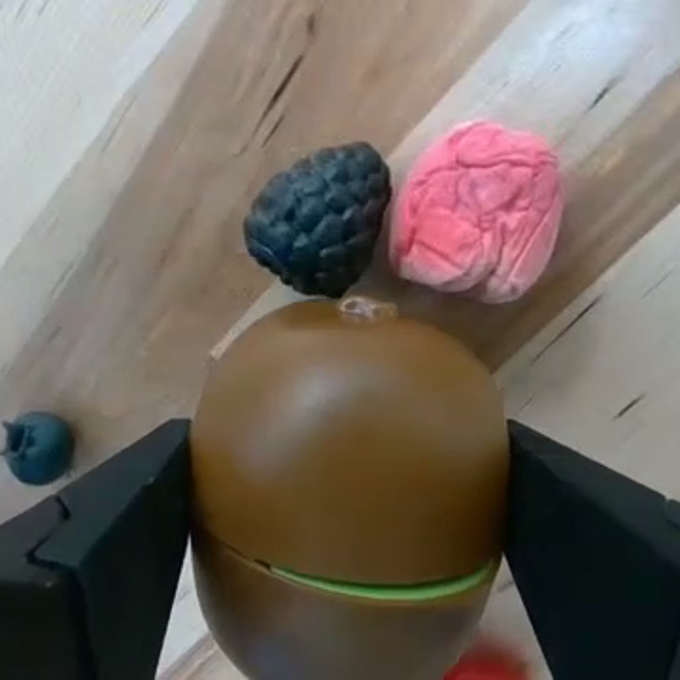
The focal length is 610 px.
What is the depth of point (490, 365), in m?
0.121
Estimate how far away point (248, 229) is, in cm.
10.8
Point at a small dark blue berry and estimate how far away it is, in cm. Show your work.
Pixel: (38, 448)
Edge pixels: (2, 448), (74, 448)
Span in the image = 74 - 2 = 72 px
Actual span ~ 1.5 cm
Distance from the camera = focal length * actual span / span in the image = 610 * 1.5 / 72 = 12.7 cm
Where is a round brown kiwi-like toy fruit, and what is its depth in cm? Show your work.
Pixel: (348, 480)
Edge pixels: (193, 488), (505, 488)
Span in the image = 505 - 193 = 312 px
Actual span ~ 4.8 cm
Distance from the camera = focal length * actual span / span in the image = 610 * 4.8 / 312 = 9.4 cm
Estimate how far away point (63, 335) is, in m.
0.130
